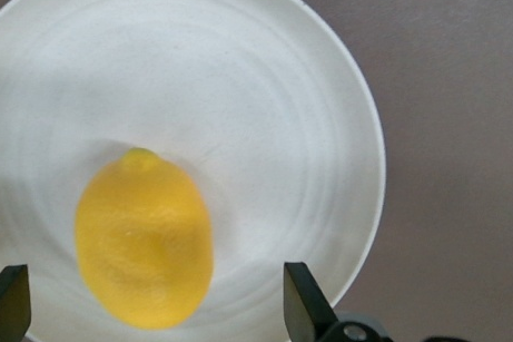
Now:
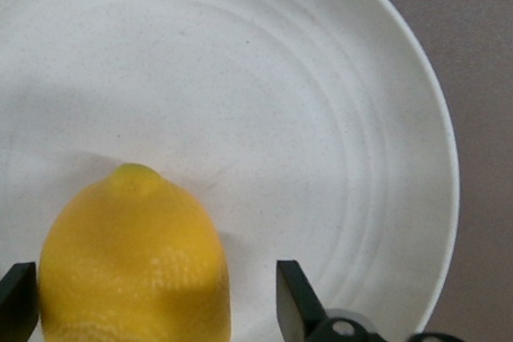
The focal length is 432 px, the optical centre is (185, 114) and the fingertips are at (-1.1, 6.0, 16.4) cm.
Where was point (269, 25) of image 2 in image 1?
[243, 39]
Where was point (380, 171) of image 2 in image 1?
[332, 150]
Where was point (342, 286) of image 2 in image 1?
[304, 239]
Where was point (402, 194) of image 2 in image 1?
[348, 168]
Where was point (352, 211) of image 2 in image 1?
[311, 181]
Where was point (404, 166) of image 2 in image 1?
[349, 147]
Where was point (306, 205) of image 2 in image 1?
[276, 177]
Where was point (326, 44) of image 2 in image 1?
[287, 53]
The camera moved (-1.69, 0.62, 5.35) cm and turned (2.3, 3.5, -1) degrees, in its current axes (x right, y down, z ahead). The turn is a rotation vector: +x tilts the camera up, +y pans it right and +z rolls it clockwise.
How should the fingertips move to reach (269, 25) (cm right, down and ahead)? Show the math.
Match in image 1: (243, 39)
Lens distortion: small
With the camera's turn undone = (243, 39) rotated by (-2.3, -3.5, 1) degrees = (217, 58)
Shift in x = 217 − 269 = -52 px
Pixels from centre = 217 − 185 = 32 px
Depth = (focal length × move right − pixels from centre × move ahead) ÷ shift = (432 × (-1.69) − 32 × 5.35) ÷ (-52) = (-730.08 − 171.2) ÷ (-52) = -901.28 ÷ (-52) = 17.3 cm
Right of the camera = (x − centre x) × depth ÷ focal length = (269 − 185) × 17.3 ÷ 432 = 3.4 cm
Down from the camera = (y − centre y) × depth ÷ focal length = (25 − 114) × 17.3 ÷ 432 = -3.6 cm
Offset = (right, down, depth) − fingertips = (3.4, -3.6, 17.3) − (-1.1, 6.0, 16.4) = (4.5, -9.6, 0.9) cm
Would closing now pinch that exact spot? no
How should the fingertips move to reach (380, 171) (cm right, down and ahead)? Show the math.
Match in image 1: (332, 150)
Lens distortion: small
With the camera's turn undone = (332, 150) rotated by (-2.3, -3.5, 1) degrees = (303, 169)
Shift in x = 303 − 380 = -77 px
Pixels from centre = 303 − 185 = 118 px
Depth = (focal length × move right − pixels from centre × move ahead) ÷ shift = (432 × (-1.69) − 118 × 5.35) ÷ (-77) = (-730.08 − 631.3) ÷ (-77) = -1361.38 ÷ (-77) = 17.7 cm
Right of the camera = (x − centre x) × depth ÷ focal length = (380 − 185) × 17.7 ÷ 432 = 8.0 cm
Down from the camera = (y − centre y) × depth ÷ focal length = (171 − 114) × 17.7 ÷ 432 = 2.3 cm
Offset = (right, down, depth) − fingertips = (8.0, 2.3, 17.7) − (-1.1, 6.0, 16.4) = (9.1, -3.7, 1.3) cm
Would closing now pinch that exact spot? no
